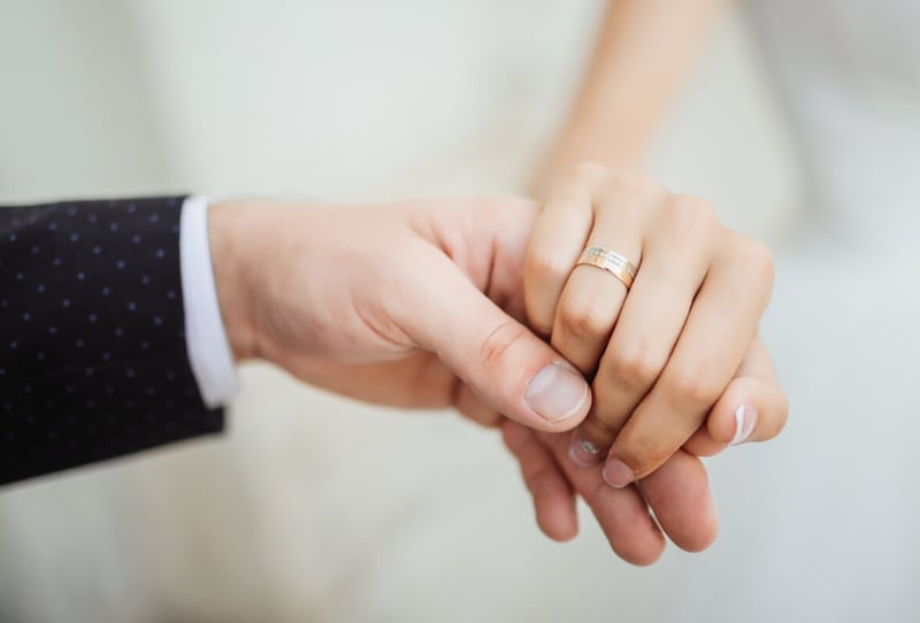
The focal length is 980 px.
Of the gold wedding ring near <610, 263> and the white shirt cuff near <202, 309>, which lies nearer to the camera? the gold wedding ring
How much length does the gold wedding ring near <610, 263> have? 1.7 cm
